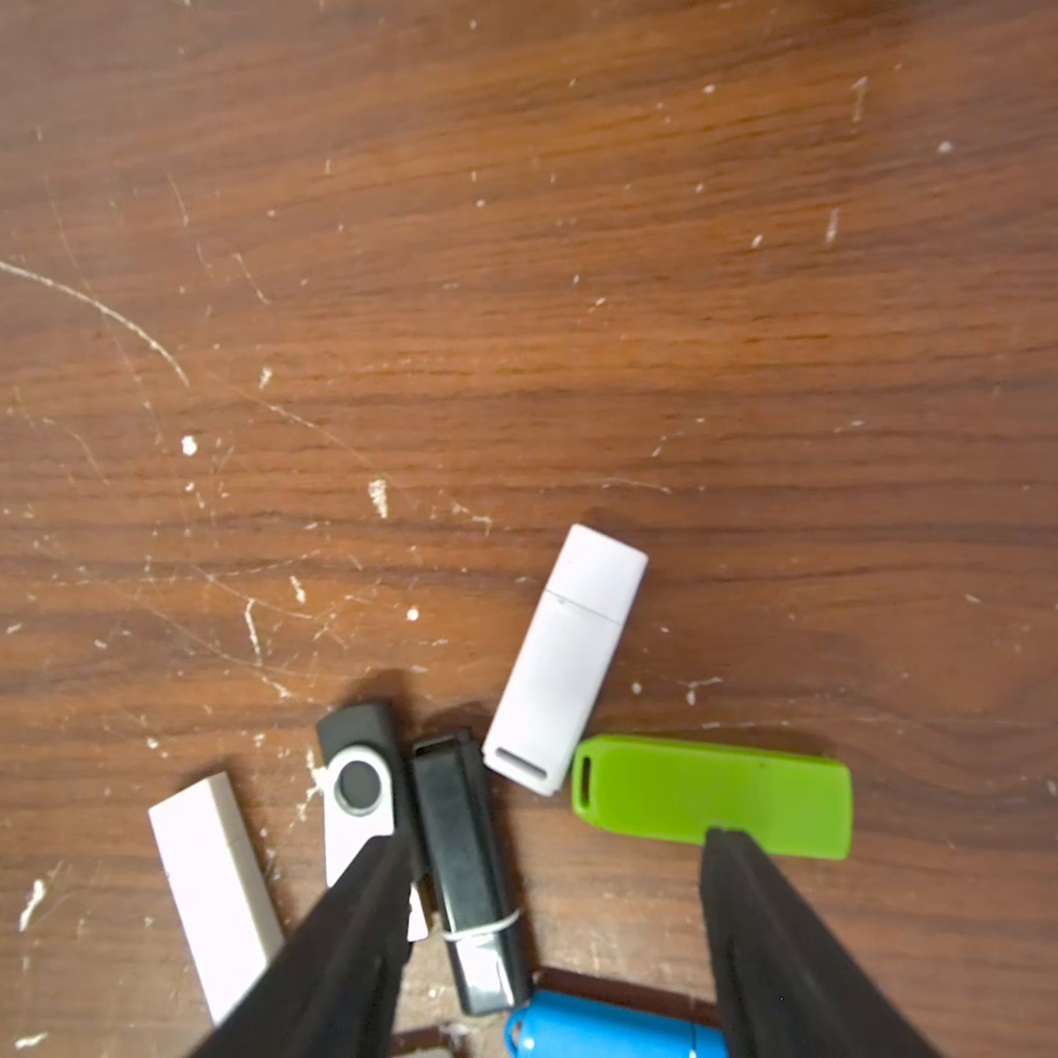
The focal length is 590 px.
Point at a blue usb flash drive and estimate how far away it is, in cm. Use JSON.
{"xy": [566, 1026], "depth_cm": 13.2}
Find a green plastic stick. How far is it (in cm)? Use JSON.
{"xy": [654, 787], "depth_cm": 13.3}
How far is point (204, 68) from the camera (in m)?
0.19
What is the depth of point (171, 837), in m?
0.15
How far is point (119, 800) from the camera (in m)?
0.16
